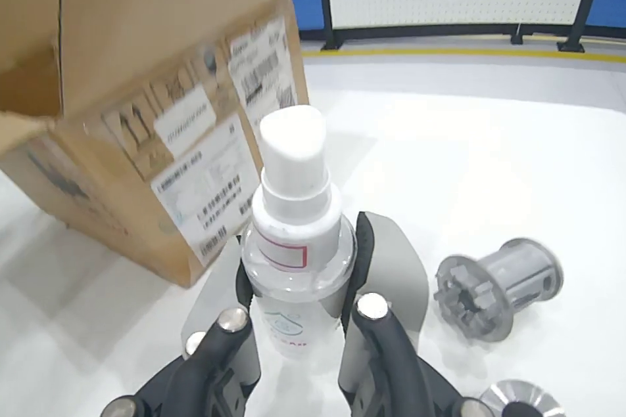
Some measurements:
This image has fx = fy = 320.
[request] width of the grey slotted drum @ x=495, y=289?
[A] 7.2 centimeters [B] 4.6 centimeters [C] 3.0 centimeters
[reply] B
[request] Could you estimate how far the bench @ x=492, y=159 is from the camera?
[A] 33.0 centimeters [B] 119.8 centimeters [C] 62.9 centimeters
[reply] A
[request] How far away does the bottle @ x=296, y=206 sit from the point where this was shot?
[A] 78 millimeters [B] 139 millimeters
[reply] A
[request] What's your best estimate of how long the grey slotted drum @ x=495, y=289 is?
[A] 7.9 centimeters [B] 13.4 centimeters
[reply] A
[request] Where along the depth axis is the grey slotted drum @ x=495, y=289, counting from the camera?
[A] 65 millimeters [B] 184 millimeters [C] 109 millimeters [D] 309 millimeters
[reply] B
